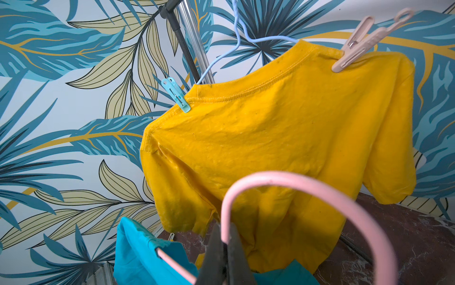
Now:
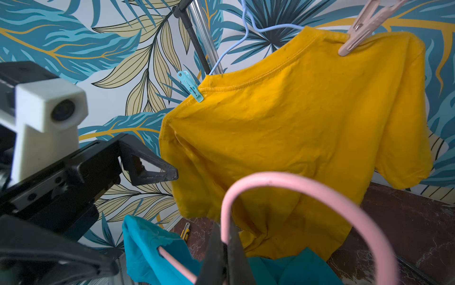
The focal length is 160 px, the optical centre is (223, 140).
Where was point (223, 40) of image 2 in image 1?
[213, 44]
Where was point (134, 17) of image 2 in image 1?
[117, 13]
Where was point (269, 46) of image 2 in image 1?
[260, 53]
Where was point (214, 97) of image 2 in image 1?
[202, 107]
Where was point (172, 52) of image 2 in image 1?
[159, 53]
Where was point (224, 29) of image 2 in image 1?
[214, 33]
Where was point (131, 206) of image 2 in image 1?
[110, 217]
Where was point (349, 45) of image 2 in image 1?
[343, 62]
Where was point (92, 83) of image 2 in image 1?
[67, 83]
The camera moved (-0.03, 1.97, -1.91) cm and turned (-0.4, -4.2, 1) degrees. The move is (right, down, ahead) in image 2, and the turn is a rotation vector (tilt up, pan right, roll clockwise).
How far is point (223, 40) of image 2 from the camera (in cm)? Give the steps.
In image 1: (213, 44)
Lens distortion: small, but non-square pixels can throw off triangulation
Estimated depth ≈ 67.5 cm
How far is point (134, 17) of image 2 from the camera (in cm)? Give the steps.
In image 1: (117, 13)
Lens distortion: small, but non-square pixels can throw off triangulation
Estimated depth ≈ 54.4 cm
